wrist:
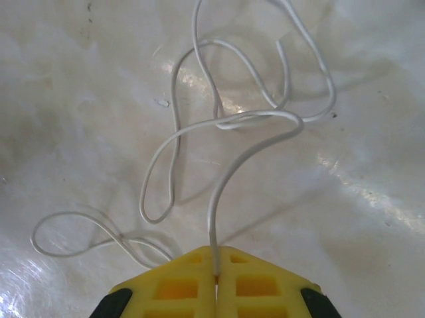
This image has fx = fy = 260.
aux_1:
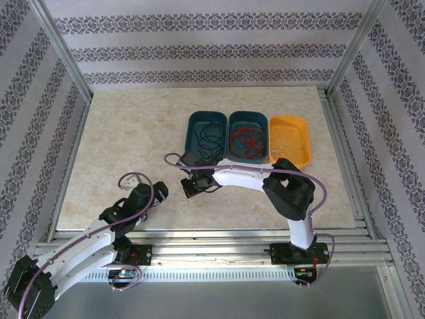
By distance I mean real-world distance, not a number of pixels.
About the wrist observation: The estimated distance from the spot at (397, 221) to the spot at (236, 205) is 6.3cm.
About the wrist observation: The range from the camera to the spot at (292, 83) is 10.4cm.
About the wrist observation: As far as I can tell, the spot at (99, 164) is 13.0cm from the camera.
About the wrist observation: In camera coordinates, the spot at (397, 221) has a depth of 10.1cm.
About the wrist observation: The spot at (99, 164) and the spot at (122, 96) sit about 3.6cm from each other.
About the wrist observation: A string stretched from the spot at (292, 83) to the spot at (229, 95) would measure 2.5cm.
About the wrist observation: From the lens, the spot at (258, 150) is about 11.0cm away.
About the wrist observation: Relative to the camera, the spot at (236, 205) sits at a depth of 11.6cm.
